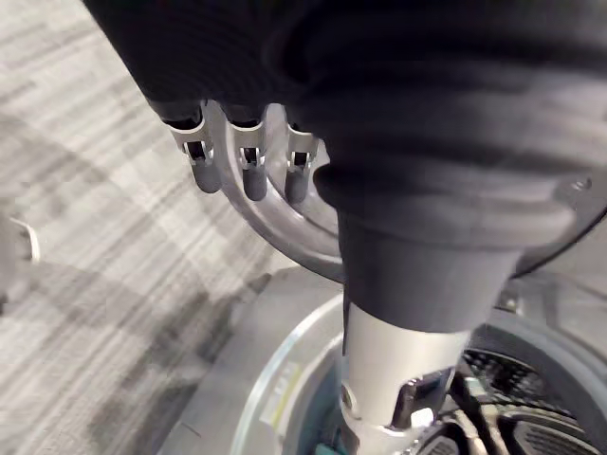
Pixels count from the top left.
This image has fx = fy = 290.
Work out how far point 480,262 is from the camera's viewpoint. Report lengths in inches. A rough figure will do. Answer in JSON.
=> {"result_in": 3}
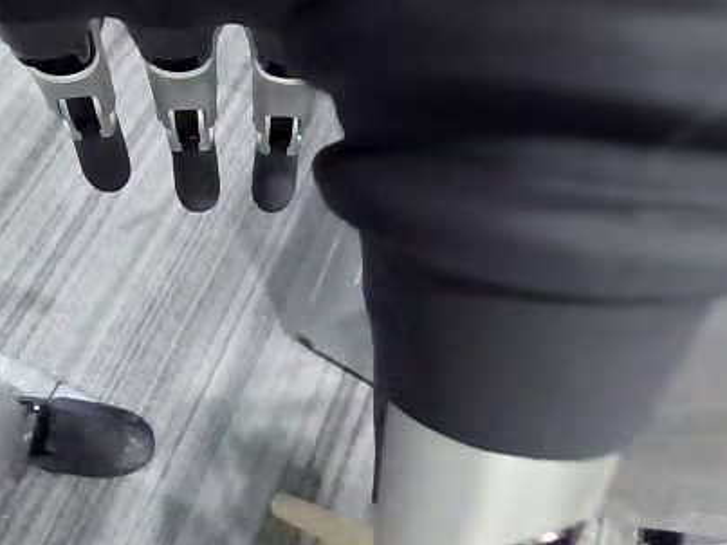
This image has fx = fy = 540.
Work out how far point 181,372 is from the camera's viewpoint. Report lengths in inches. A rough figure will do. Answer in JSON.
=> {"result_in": 21}
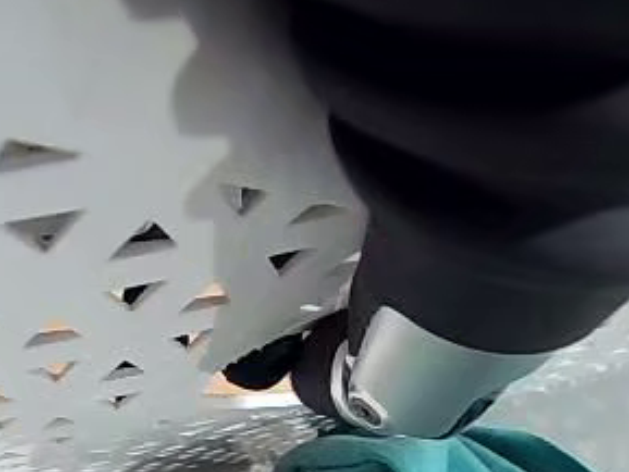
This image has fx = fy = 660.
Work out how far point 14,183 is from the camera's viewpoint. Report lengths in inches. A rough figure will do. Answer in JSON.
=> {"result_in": 2}
